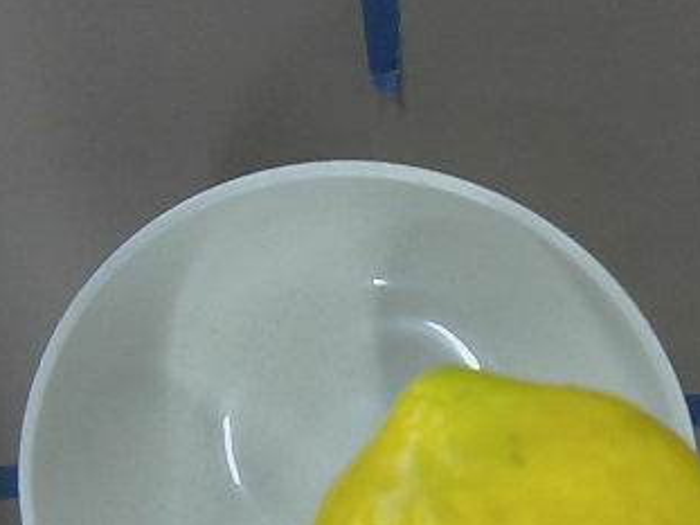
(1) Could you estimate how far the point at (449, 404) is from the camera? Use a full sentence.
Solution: The photo places the point at (449, 404) at a depth of 138 millimeters.
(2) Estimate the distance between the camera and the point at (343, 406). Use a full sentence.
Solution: The point at (343, 406) sits 300 millimeters from the camera.
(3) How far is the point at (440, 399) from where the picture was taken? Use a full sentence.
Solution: Looking through the camera, the point at (440, 399) is about 140 millimeters away.
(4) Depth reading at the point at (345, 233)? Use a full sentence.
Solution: The point at (345, 233) has a depth from the camera of 275 millimeters.
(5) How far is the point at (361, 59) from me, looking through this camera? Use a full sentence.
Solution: From the lens, the point at (361, 59) is about 288 millimeters away.
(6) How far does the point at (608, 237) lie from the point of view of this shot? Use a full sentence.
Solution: Seen from the camera, the point at (608, 237) lies at a depth of 286 millimeters.
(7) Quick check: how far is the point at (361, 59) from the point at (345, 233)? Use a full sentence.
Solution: The actual distance between the point at (361, 59) and the point at (345, 233) is close to 49 millimeters.
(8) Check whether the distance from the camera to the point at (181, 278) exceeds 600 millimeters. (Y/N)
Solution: N
